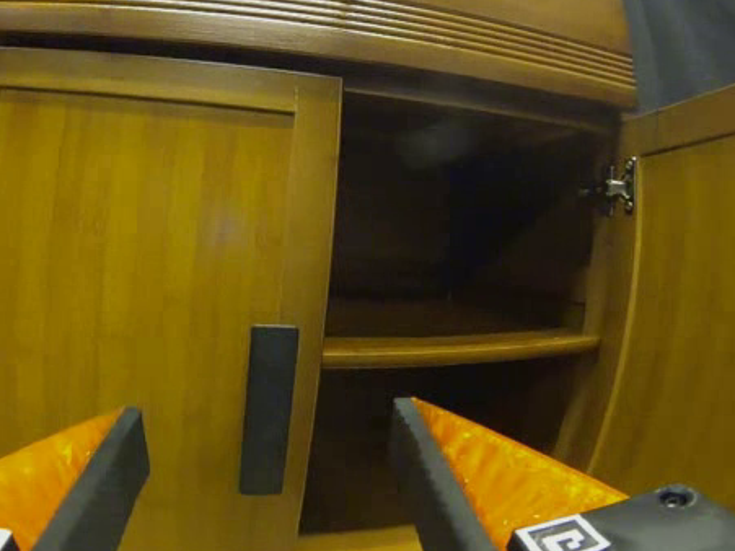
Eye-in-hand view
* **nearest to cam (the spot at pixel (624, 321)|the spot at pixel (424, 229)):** The spot at pixel (624, 321)
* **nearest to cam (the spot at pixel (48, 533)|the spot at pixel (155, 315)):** The spot at pixel (48, 533)
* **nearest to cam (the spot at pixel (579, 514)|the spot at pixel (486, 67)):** The spot at pixel (579, 514)
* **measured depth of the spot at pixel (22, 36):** 0.261 m
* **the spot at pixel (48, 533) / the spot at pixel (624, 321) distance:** 0.440 m
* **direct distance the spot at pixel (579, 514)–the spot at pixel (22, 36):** 0.401 m
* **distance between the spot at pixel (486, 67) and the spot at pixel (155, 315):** 0.320 m
